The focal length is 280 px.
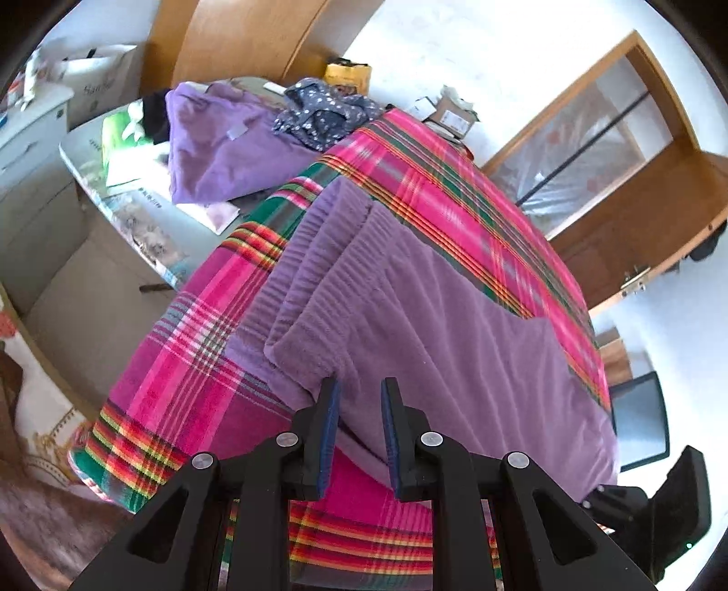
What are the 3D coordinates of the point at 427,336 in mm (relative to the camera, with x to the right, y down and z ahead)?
(40, 15, 170)

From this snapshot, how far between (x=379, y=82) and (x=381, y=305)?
1.475 meters

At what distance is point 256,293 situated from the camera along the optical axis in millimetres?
143

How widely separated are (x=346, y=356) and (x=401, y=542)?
119 mm

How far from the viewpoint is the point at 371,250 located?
0.535ft

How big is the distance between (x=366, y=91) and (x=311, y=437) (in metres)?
1.533

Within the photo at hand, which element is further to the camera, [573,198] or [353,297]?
[573,198]

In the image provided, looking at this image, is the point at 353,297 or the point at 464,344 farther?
the point at 464,344

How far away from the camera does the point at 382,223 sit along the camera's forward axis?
17.9 centimetres

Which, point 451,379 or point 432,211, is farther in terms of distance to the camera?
point 432,211

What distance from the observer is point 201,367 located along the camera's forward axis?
0.119 m

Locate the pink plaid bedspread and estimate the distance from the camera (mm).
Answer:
(182, 364), 114 mm

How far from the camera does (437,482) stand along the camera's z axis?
0.064 meters

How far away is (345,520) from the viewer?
116 millimetres

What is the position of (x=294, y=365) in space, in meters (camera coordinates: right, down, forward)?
(-0.031, 0.024, 0.122)

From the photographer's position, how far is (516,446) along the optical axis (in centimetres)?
19.0

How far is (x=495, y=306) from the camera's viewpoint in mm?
250

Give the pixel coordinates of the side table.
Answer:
[82, 159]

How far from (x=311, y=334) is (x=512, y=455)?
96 mm
